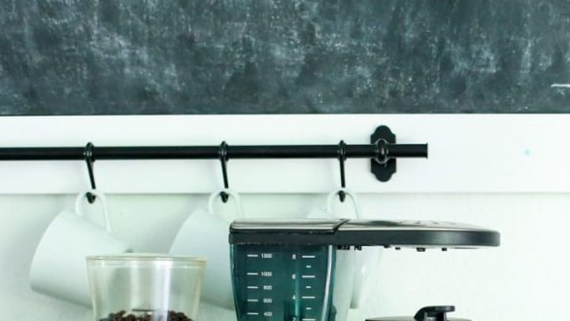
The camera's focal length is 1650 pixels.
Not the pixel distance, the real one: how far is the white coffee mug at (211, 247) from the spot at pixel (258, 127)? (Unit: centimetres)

Around 17.8cm.

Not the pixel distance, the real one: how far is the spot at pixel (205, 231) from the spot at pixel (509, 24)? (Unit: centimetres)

Around 48.6cm.

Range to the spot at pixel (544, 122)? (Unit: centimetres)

Roughly 219.8cm from the viewpoint.

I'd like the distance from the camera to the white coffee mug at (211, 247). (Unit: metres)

Approximately 2.147m.

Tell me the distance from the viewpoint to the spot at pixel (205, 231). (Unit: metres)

Approximately 2.153m.

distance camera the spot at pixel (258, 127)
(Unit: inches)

Approximately 86.7in.

